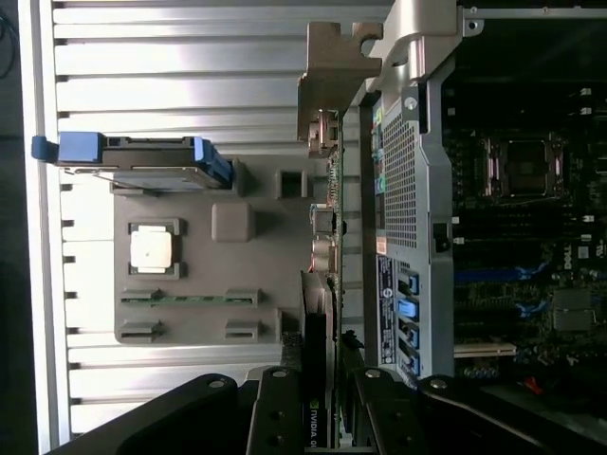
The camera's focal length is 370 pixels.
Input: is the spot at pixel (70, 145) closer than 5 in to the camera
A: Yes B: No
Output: B
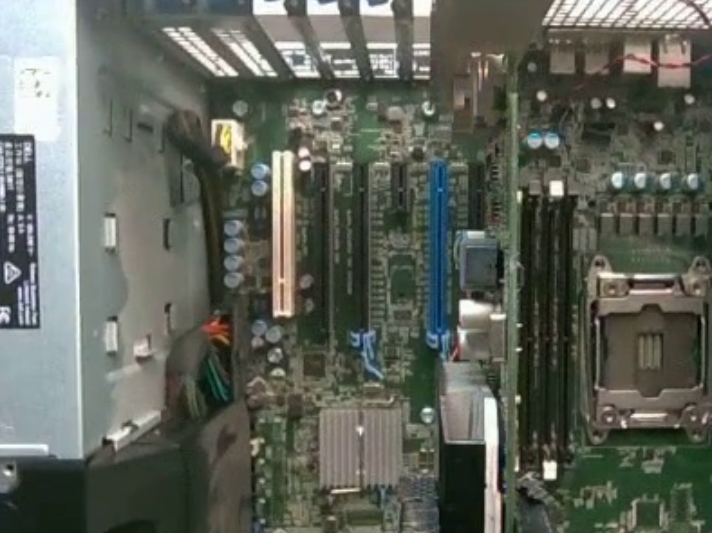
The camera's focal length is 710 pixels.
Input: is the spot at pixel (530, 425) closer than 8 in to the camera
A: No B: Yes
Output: A
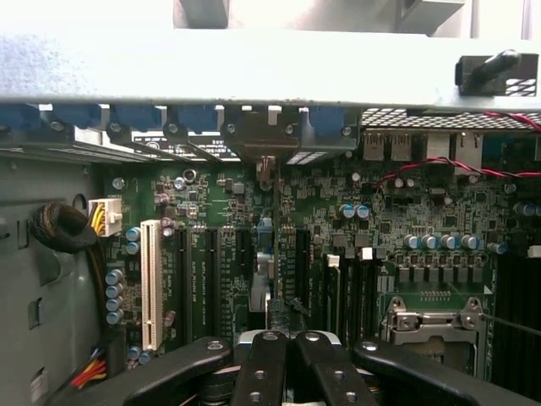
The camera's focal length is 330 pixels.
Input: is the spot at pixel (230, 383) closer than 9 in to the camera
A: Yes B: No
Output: A
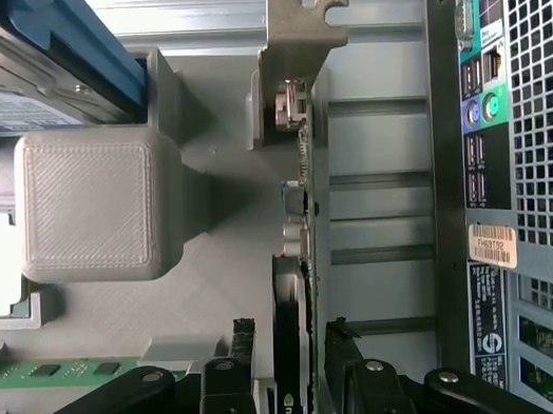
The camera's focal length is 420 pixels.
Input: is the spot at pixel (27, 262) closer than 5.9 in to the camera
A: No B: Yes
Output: B
